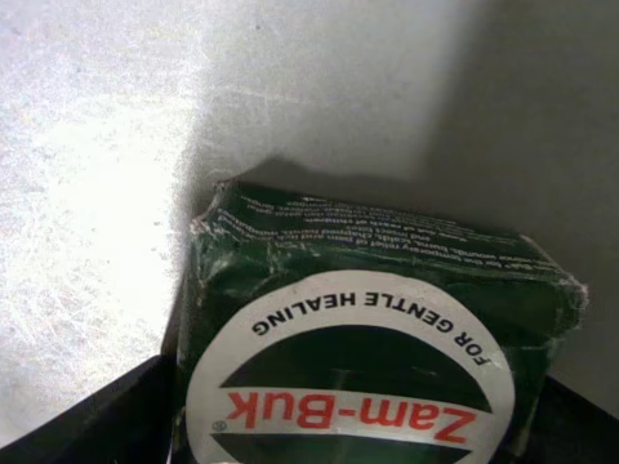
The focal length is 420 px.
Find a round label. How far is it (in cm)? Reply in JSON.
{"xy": [353, 373], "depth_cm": 6.6}
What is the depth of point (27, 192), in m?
0.080
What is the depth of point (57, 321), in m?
0.090
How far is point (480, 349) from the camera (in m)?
0.066
